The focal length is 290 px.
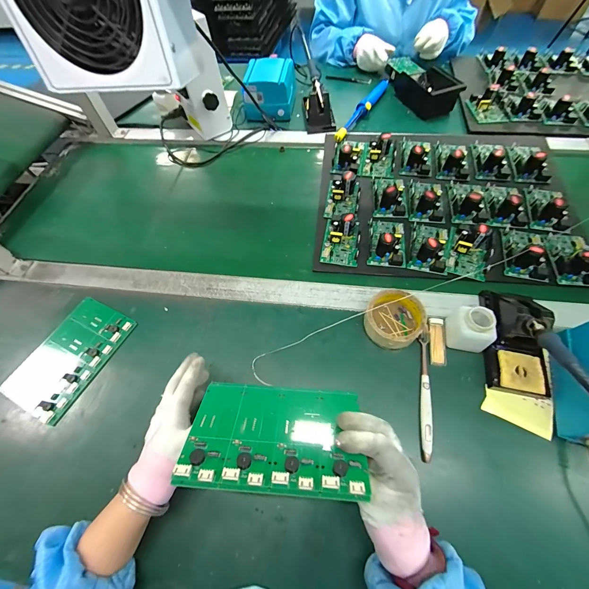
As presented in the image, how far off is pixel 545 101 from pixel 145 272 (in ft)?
3.433

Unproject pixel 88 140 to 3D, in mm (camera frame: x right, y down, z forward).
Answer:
(-590, -442, 833)

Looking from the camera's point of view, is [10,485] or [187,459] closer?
[187,459]

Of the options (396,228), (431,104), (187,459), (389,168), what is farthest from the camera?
(431,104)

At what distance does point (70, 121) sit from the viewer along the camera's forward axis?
815mm

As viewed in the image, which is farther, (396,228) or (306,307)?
(396,228)

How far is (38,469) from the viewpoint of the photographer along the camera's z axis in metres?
0.403

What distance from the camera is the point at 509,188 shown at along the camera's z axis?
2.052 feet

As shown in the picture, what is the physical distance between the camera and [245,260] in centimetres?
59.2

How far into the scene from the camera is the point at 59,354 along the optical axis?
48.7cm

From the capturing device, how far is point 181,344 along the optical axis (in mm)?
482

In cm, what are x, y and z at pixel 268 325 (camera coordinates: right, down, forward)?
(-4.4, 5.2, 48.7)

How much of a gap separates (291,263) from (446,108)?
63.1 centimetres

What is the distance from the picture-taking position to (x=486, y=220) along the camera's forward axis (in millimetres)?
580

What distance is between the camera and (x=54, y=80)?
0.299m

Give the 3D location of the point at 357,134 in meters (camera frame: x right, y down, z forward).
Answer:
(0.159, -0.407, 0.737)

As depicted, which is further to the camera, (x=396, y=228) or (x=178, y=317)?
(x=396, y=228)

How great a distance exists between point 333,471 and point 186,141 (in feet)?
2.875

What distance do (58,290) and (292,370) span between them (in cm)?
47.6

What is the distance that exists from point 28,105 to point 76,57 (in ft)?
2.184

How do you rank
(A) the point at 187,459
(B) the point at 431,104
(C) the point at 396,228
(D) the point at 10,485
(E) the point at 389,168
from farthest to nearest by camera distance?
(B) the point at 431,104 → (E) the point at 389,168 → (C) the point at 396,228 → (D) the point at 10,485 → (A) the point at 187,459

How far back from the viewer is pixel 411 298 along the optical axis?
451mm

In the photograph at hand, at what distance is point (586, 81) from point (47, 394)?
150.5cm
